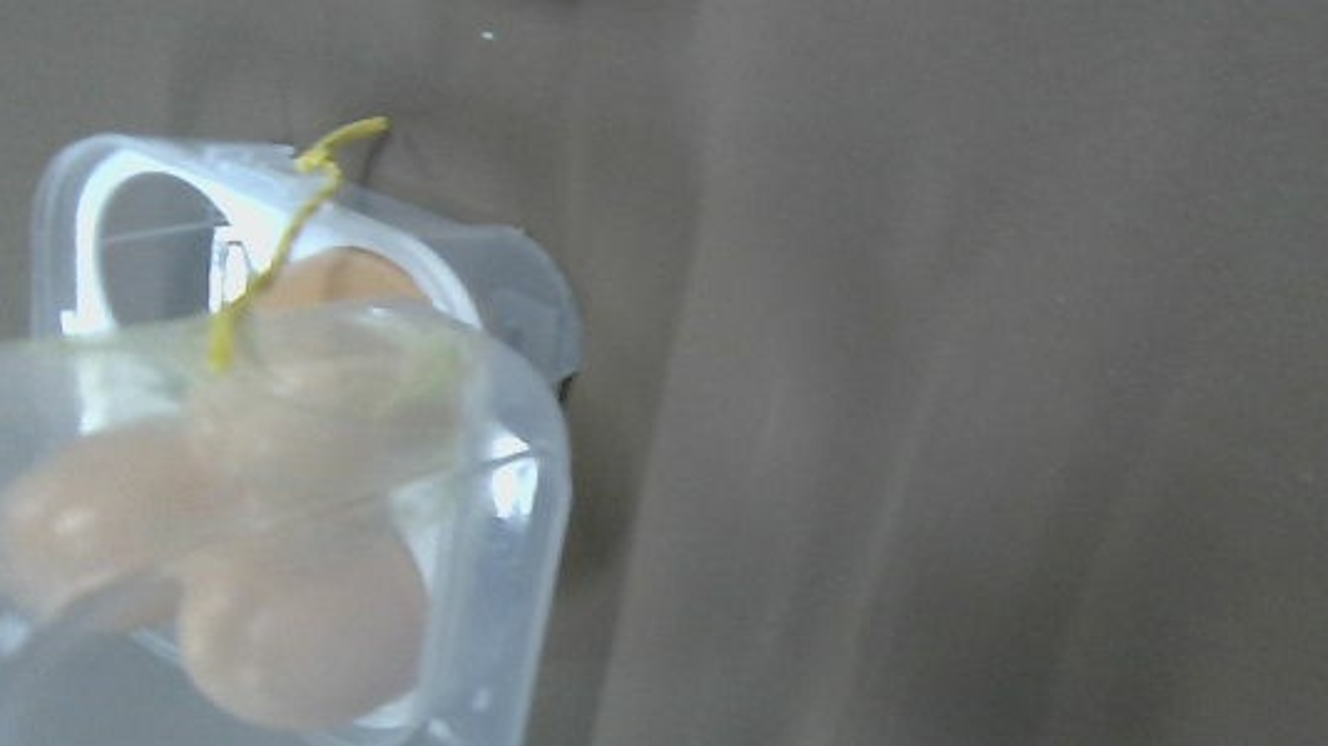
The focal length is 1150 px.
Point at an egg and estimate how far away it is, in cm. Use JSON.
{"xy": [299, 625], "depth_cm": 19.4}
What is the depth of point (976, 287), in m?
0.186
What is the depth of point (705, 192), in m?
0.201
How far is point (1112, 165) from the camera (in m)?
0.173
